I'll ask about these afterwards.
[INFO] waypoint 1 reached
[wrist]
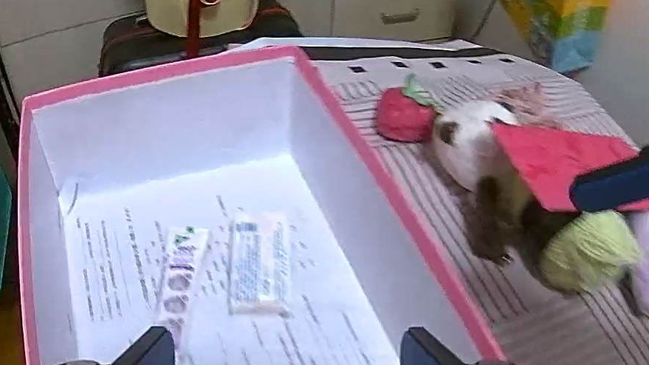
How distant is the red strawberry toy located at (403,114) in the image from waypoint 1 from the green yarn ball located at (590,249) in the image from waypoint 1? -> My estimate is 20.6 cm.
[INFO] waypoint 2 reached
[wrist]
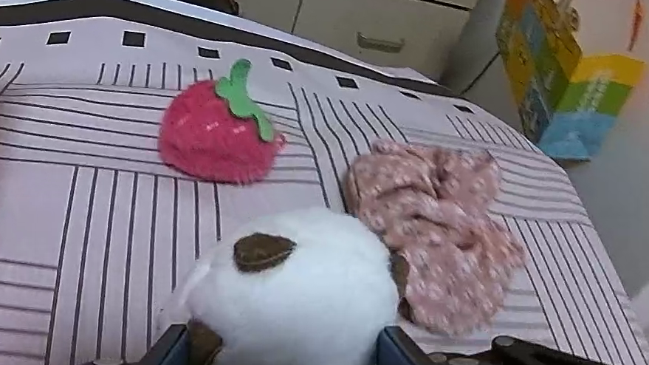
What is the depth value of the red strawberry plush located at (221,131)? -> It's 25.9 cm away.
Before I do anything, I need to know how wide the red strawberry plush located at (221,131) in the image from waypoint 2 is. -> Close to 5.6 cm.
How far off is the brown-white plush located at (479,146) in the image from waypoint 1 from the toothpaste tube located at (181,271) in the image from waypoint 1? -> About 24.2 cm apart.
